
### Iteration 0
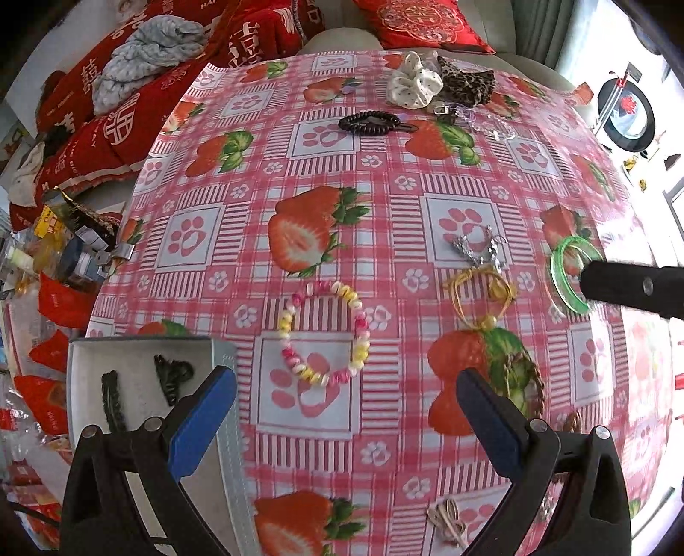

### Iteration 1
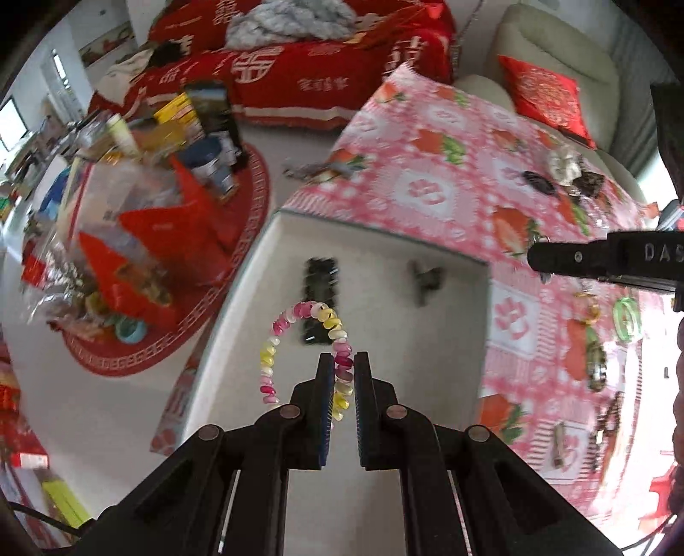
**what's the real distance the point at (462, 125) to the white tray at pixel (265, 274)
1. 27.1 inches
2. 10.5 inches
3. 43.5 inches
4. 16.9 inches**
4.

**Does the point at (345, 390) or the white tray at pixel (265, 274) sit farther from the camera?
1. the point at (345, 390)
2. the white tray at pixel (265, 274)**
2.

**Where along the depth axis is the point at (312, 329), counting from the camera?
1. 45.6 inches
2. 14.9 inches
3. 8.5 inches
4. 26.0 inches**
3.

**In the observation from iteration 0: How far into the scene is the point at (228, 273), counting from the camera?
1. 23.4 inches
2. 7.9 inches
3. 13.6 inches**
2.

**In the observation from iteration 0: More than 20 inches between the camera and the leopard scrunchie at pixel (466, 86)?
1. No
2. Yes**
1.

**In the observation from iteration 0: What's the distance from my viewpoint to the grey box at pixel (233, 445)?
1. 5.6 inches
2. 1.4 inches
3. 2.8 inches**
1.

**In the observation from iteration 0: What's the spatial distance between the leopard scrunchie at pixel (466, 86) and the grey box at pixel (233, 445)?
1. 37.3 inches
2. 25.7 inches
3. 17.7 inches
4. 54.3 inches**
3.

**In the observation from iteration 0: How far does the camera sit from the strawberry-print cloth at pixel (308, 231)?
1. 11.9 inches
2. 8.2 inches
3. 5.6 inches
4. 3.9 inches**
2.

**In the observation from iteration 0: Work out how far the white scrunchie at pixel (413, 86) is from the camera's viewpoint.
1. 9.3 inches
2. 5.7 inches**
1.

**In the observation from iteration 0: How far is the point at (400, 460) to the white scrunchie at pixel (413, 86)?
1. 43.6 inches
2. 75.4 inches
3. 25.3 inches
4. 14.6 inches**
4.

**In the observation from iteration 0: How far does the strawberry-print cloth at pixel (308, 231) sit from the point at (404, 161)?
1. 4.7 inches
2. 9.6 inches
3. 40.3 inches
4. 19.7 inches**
1.

